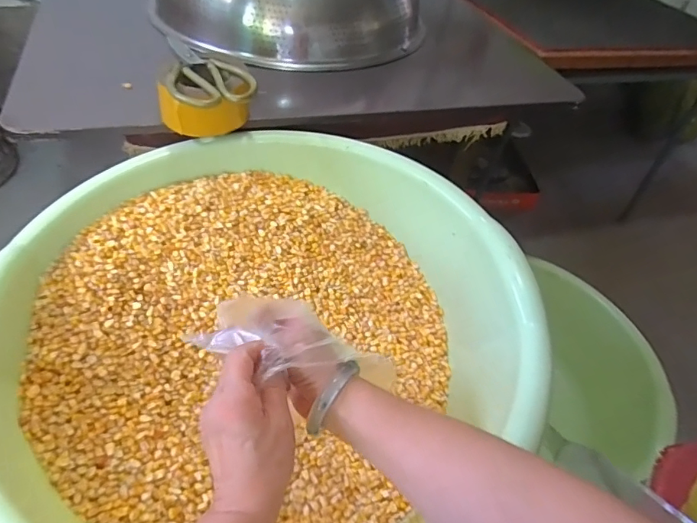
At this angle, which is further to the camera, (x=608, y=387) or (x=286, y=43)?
(x=608, y=387)

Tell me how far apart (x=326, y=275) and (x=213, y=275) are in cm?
15.4

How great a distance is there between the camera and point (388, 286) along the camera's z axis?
67.5 centimetres

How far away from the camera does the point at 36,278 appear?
513 mm

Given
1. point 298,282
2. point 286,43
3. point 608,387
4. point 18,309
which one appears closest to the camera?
point 18,309

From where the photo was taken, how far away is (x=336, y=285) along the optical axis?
2.175 feet

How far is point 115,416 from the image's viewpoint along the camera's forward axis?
48.9cm

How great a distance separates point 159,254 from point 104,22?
528mm

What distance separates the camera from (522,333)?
1.579 ft

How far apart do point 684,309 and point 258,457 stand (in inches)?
62.18

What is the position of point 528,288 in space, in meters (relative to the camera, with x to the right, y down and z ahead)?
(0.190, 0.028, 0.506)

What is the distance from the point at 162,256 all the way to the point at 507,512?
47.0 cm

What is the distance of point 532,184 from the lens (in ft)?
5.736

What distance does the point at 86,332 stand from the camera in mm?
507

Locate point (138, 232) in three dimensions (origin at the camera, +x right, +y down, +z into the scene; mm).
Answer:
(-268, -37, 587)

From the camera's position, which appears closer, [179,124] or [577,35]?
[179,124]

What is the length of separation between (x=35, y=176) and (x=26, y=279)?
3.961ft

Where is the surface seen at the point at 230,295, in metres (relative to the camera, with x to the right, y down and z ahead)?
(-0.155, 0.044, 0.615)

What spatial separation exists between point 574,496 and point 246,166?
56.3cm

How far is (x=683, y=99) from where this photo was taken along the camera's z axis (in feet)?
6.503

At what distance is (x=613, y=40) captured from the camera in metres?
1.311

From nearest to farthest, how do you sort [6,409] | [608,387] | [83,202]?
[6,409], [83,202], [608,387]

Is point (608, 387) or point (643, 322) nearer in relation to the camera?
point (608, 387)
